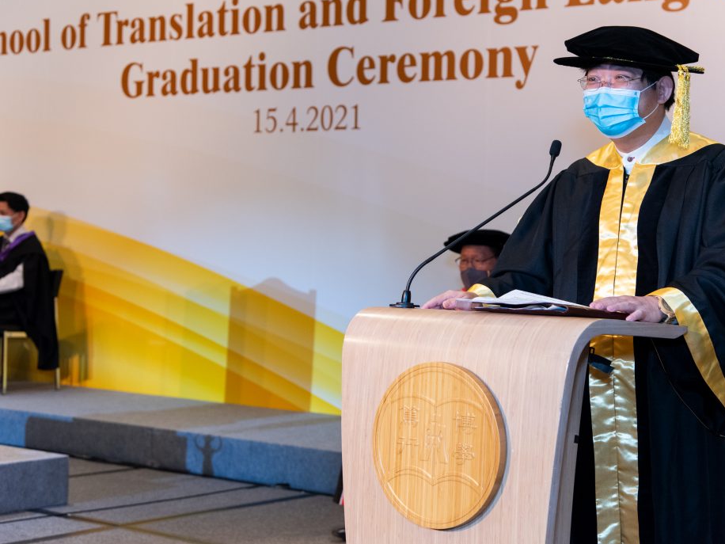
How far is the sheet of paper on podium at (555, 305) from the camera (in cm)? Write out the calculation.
Endpoints: (468, 304), (625, 314)
True span ≈ 26.0 cm
Apparent span = √((625 − 468)² + (314 − 304)²) = 157 px
Focal length ≈ 1110 px
Distance = focal length × true span / apparent span = 1110 × 26.0 / 157 = 183.8 cm
